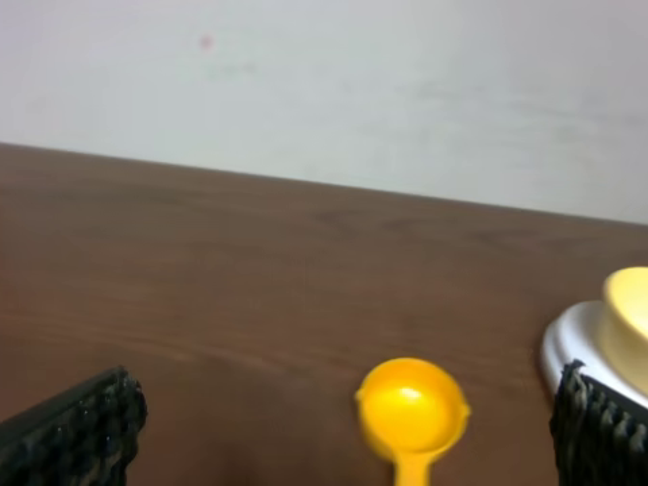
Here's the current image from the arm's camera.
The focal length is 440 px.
**Please report the distance between the lens and the point at <532, 463>. Answer in cm. Tell me briefly.**
Around 26.9 centimetres.

**Please report the distance between the lens and the point at <47, 84>. Answer in cm. Tell me briefly.**
Around 58.8 centimetres.

**Please report the distance between the lens and the point at <103, 348>. Answer in cm. Tell me briefly.**
Around 32.8 centimetres.

**Please report the distance between the lens and the point at <192, 401>. Answer in cm. Tell me briefly.**
Around 29.3 centimetres.

